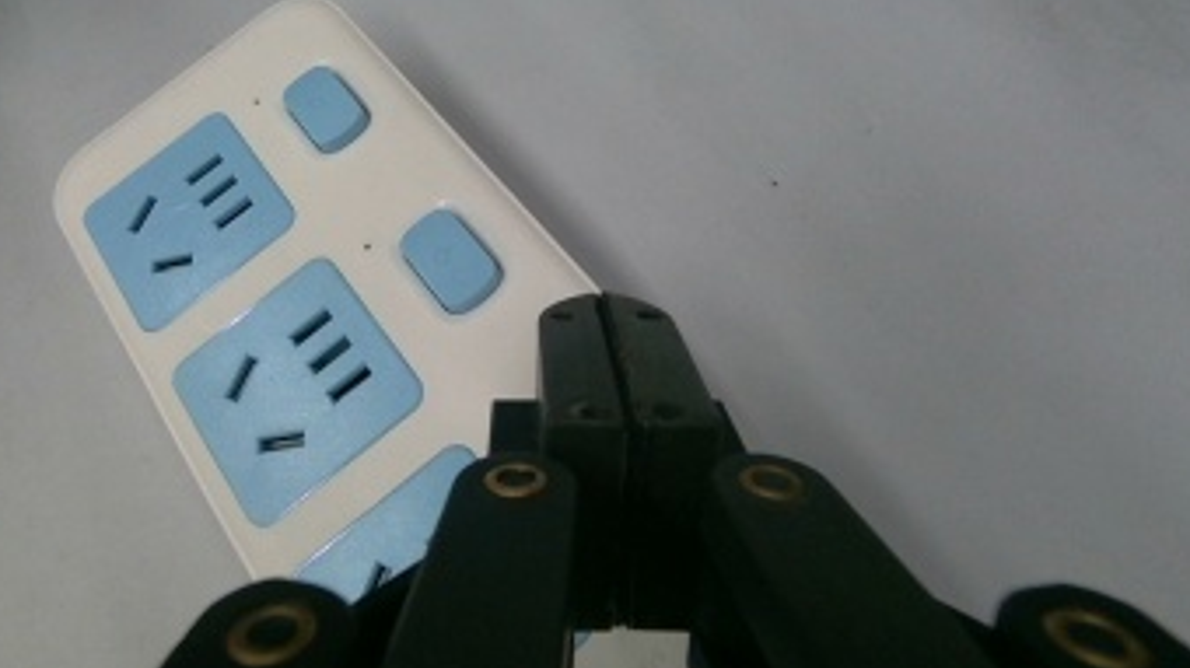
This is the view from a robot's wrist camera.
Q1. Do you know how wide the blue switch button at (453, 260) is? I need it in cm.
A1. 1.1 cm

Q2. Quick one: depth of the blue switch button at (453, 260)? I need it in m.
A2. 0.126 m

